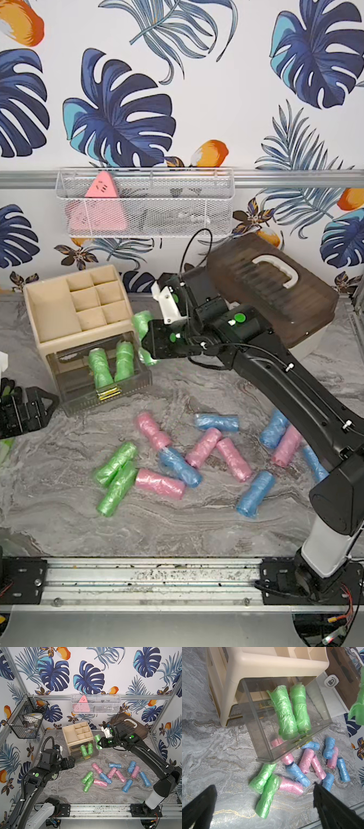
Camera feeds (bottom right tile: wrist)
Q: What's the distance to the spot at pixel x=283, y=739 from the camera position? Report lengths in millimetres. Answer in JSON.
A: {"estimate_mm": 226}
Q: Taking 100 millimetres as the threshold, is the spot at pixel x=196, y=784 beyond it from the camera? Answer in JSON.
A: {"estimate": true}
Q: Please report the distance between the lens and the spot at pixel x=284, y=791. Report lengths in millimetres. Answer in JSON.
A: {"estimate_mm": 391}
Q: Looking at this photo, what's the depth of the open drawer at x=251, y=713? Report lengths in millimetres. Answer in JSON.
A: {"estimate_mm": 150}
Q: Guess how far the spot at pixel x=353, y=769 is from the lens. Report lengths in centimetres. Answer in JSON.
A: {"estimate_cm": 65.2}
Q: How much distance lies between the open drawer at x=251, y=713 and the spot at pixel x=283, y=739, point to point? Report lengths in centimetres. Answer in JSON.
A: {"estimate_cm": 10.0}
